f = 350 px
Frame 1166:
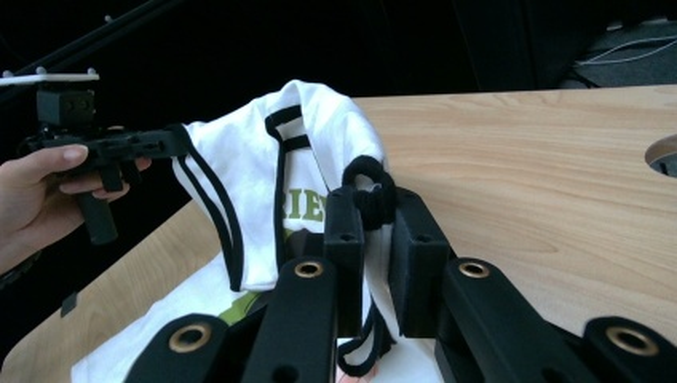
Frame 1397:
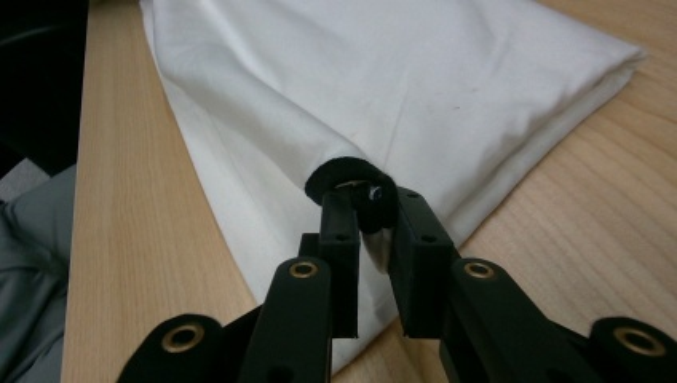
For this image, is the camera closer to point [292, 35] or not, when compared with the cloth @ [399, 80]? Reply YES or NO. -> NO
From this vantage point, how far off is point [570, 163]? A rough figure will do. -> Depth: 13 cm.
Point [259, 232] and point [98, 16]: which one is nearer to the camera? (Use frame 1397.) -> It looks like point [259, 232] is nearer.
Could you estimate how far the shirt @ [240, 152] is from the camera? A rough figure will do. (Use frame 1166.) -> Estimated at 26 cm.
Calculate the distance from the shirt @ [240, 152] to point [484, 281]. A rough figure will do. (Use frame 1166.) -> 22 cm
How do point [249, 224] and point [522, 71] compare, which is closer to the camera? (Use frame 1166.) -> Point [249, 224] sits closer.
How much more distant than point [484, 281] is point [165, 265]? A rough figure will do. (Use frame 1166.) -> 38 cm more distance.
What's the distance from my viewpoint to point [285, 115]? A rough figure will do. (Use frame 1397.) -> I'd estimate 13 cm.
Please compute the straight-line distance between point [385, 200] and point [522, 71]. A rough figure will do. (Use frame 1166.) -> Just about 152 cm.
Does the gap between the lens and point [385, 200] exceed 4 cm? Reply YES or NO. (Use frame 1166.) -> YES
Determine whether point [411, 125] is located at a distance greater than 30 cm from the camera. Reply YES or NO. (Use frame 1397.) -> NO
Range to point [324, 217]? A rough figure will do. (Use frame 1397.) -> Roughly 8 cm.
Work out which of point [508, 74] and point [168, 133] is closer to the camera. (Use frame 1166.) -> Point [168, 133].
